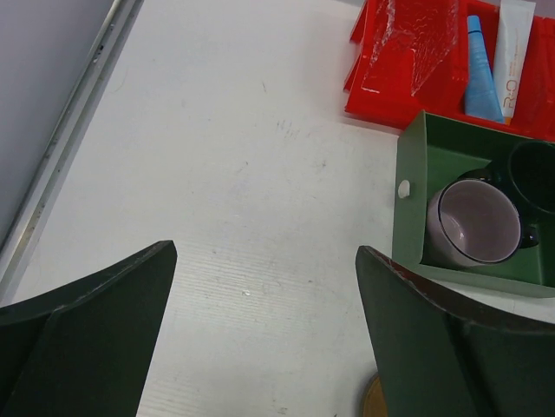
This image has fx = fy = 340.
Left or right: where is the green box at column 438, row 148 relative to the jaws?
right

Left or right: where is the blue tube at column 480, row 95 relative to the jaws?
right

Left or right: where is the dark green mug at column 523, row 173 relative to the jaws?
right

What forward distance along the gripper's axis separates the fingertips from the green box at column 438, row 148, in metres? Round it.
0.27

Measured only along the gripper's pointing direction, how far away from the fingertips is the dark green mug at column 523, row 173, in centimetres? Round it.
21

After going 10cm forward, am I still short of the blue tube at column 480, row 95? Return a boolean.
True

